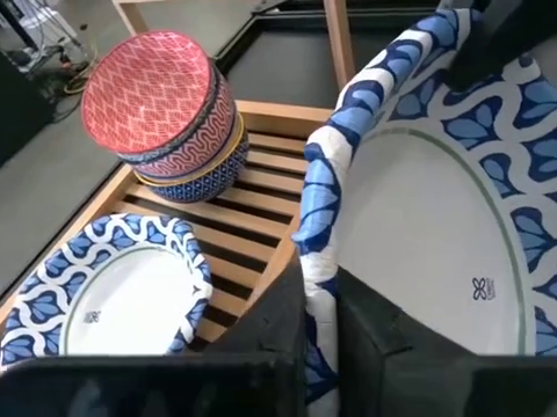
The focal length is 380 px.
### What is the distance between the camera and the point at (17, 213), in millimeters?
Roughly 1878 mm

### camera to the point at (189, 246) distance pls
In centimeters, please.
Roughly 30.5 cm

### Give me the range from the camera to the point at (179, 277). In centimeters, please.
Roughly 32.8 cm

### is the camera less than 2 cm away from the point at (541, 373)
No

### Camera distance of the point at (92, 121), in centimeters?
Roughly 32.2 cm

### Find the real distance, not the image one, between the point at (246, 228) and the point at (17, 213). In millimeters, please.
Roughly 1993 mm

